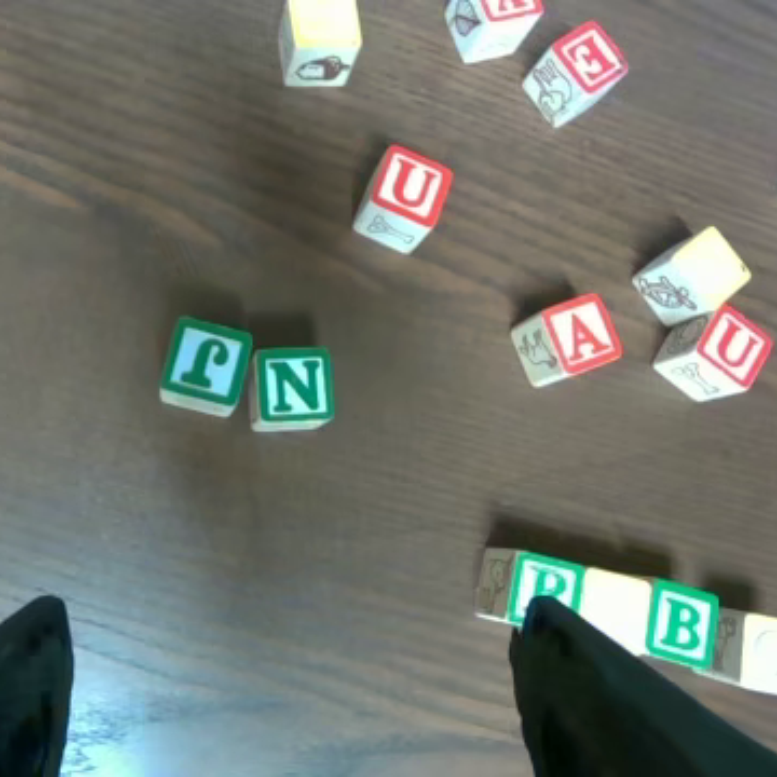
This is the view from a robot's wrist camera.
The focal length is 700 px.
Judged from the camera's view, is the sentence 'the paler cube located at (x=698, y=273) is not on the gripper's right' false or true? False.
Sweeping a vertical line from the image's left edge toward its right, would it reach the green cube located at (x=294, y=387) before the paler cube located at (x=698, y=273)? Yes.
